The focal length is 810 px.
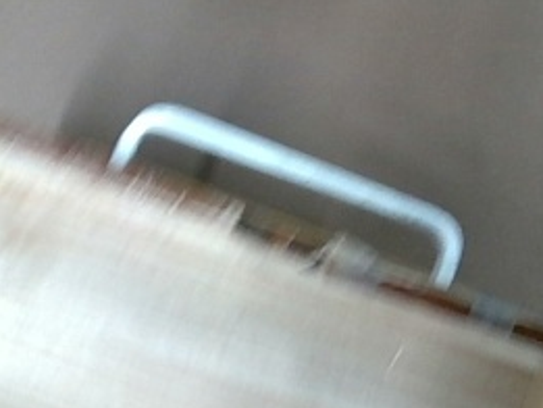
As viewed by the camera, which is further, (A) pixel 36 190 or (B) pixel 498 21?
(B) pixel 498 21

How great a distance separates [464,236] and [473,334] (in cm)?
14.2

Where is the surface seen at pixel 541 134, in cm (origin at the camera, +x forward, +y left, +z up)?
(53.4, -17.8, 4.6)

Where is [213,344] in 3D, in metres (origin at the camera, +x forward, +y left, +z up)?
(0.401, 0.029, -0.070)

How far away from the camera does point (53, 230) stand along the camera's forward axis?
1.285ft

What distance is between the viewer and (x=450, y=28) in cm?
53.0

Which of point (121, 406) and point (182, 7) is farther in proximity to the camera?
point (182, 7)

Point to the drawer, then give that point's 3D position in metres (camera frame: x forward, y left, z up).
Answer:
(221,406), at (0.392, 0.025, -0.099)

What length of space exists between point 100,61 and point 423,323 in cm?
26.0

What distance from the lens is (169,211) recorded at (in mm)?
344

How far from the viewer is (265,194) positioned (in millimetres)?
518

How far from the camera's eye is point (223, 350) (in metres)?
0.40

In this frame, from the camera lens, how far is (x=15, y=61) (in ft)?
1.67

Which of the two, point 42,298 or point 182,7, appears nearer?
point 42,298

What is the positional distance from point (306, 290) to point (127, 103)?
18.8 cm

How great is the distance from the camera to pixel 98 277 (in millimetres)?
392

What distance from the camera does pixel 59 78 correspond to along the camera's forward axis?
50.9cm

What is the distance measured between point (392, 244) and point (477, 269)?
0.195ft

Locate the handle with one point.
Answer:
(296,173)
